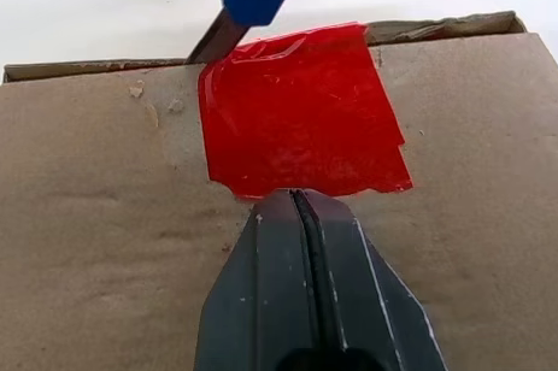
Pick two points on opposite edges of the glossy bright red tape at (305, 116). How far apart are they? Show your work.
Real size ≈ 4.4 cm
Opposite edges: (204, 131), (389, 105)
Size in pixels = √((389 - 204)² + (131 - 105)²) = 187 px
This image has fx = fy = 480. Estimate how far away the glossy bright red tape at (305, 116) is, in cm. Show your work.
Distance from the camera = focal length · real size / size in pixels = 480 · 4.4 / 187 = 11.3 cm
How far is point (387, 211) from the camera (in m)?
0.101
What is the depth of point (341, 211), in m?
0.086
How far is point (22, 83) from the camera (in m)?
0.122
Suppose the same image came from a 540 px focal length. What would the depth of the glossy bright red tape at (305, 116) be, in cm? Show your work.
Distance from the camera = focal length · real size / size in pixels = 540 · 4.4 / 187 = 12.7 cm
